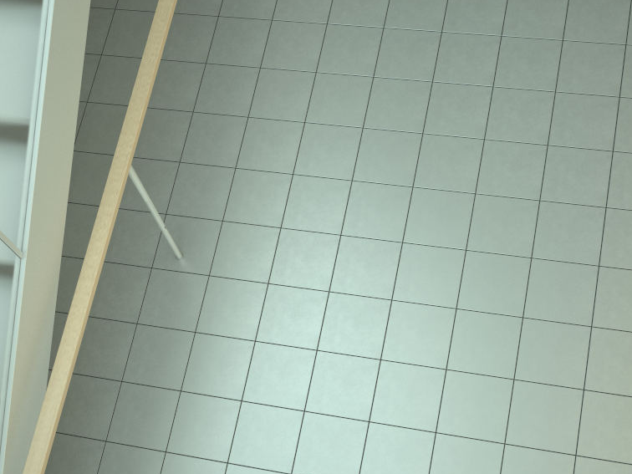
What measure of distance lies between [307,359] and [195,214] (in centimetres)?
105

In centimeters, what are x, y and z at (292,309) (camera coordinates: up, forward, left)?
(-36, 369, 12)

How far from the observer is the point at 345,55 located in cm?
442

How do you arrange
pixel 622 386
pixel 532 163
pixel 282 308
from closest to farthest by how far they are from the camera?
pixel 622 386
pixel 282 308
pixel 532 163

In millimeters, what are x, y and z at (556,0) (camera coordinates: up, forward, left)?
(1226, 4437, -1304)

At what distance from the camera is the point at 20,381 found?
2609mm

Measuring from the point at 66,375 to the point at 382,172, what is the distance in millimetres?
2047

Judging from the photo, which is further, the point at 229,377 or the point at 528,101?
the point at 528,101

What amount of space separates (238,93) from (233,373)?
1.66 metres

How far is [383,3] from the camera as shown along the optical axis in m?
4.56

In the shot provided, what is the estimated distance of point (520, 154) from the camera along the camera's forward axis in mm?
3991

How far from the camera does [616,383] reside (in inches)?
131

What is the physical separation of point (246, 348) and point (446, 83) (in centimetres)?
183

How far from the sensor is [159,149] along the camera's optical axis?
4.25m

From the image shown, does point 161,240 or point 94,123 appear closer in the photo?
point 161,240

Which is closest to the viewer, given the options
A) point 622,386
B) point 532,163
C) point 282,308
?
point 622,386

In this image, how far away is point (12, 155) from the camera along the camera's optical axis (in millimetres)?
2588

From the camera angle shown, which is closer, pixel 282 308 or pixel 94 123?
pixel 282 308

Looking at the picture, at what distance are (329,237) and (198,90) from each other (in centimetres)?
122

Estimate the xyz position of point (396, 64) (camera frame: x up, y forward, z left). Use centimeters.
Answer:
(90, 435, -44)

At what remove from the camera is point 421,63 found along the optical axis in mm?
4335

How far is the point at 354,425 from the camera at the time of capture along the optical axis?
335 cm

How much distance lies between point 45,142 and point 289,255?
4.73 ft
